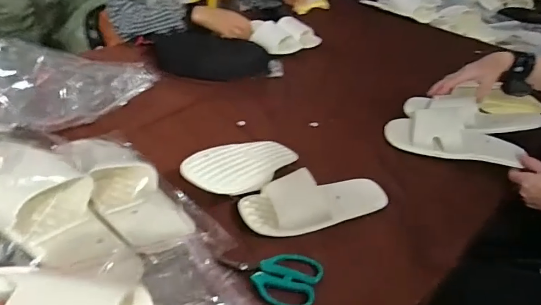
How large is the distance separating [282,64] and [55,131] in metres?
0.53

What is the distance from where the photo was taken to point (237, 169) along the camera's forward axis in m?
0.64

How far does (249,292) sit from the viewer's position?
0.52 meters

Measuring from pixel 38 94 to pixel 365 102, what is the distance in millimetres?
664

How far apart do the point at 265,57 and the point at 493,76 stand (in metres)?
0.54

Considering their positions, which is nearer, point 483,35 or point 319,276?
point 319,276

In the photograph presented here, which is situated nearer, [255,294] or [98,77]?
[255,294]

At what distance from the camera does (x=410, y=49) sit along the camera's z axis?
130.4cm

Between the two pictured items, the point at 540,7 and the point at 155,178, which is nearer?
the point at 155,178

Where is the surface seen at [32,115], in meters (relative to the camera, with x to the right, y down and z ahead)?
(-0.427, -0.063, 0.801)

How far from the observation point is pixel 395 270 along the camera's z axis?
528 mm

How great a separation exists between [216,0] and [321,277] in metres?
1.18

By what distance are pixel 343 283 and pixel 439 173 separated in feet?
1.08

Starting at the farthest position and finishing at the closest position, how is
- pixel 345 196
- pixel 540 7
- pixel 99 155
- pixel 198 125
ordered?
pixel 540 7 > pixel 198 125 > pixel 99 155 > pixel 345 196

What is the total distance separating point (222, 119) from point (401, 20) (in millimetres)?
944

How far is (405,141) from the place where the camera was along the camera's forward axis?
2.574 feet

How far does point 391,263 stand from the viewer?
540mm

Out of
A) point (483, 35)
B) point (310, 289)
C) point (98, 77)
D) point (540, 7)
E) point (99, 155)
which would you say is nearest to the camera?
point (310, 289)

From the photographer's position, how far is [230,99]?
88.3 cm

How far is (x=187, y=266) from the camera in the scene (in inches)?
20.98

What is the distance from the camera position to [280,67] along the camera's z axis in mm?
1042

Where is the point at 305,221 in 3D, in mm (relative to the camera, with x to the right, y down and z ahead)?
(54, 102, 601)

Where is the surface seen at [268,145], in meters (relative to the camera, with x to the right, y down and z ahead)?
(-0.001, -0.010, 0.741)
